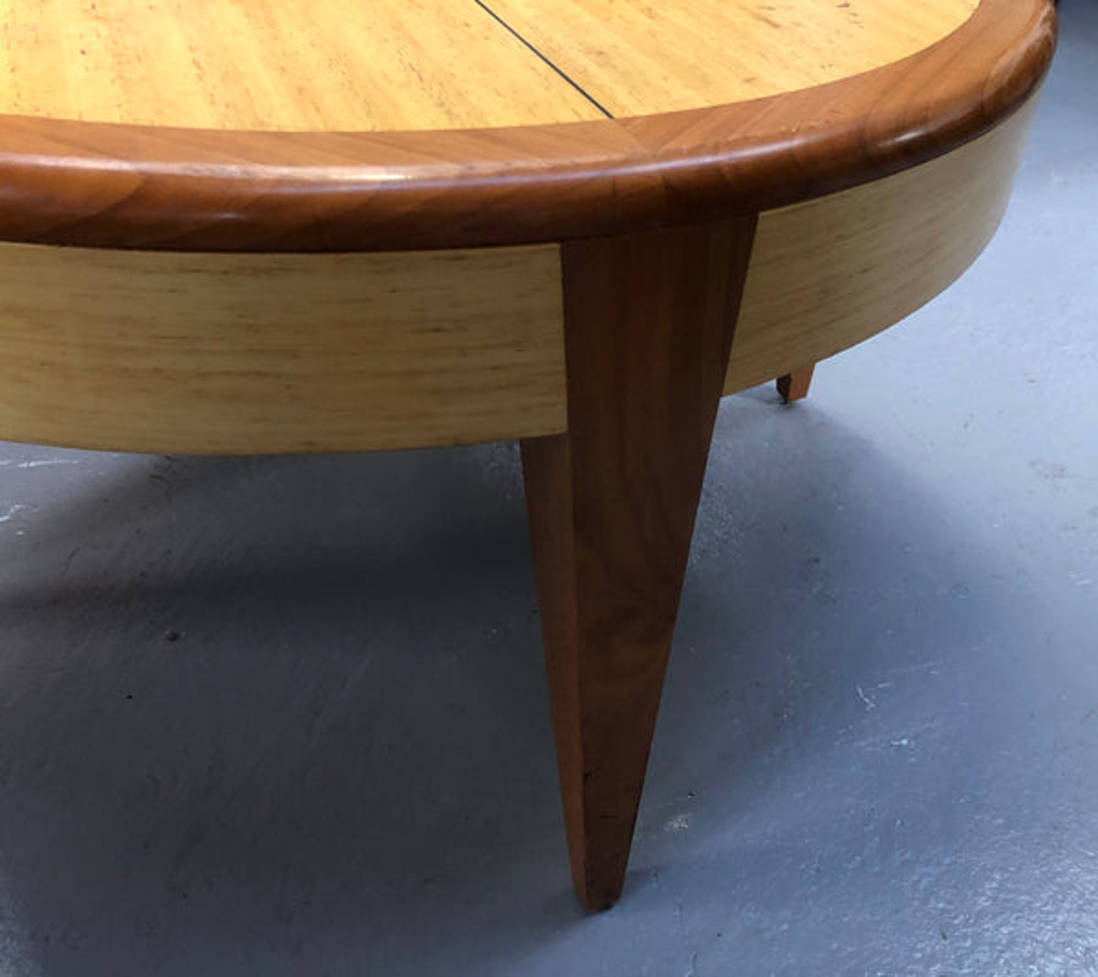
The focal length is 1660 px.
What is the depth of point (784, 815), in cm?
120.0
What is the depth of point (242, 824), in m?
1.182
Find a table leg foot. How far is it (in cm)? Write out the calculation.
Position in the image: (626, 511)
Opposite edges: (582, 901), (665, 231)
Apparent size = sqrt((665 - 582)**2 + (901 - 231)**2) = 675 px
Actual size ~ 37.0 cm
Distance from the camera = focal length * actual size / apparent size = 1660 * 37.0 / 675 = 91.0 cm
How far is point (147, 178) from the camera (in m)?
0.753
